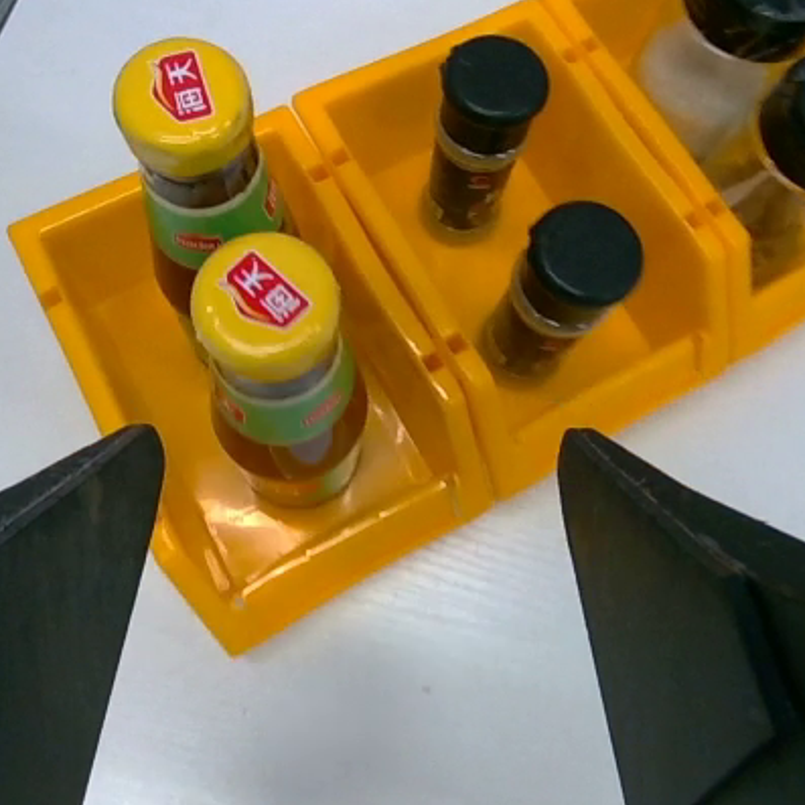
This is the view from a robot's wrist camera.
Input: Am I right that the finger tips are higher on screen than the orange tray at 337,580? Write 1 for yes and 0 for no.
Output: 1.
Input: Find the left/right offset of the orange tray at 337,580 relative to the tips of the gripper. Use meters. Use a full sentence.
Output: To line the gripper up with the orange tray at 337,580, it needs to move 0.015 m to the left.
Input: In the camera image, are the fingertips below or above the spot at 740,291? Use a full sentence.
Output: The fingertips appear below the spot at 740,291 in the camera image.
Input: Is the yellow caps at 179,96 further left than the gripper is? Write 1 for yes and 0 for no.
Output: 1
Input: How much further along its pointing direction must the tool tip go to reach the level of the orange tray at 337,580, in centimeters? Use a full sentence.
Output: Projected onto the approach axis, the distance from the fingertips to the orange tray at 337,580 comes to 4.4 cm.
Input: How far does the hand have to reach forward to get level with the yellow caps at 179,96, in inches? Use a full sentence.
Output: In the gripper's forward direction, the gap from the tips to the yellow caps at 179,96 measures 3.3 in.
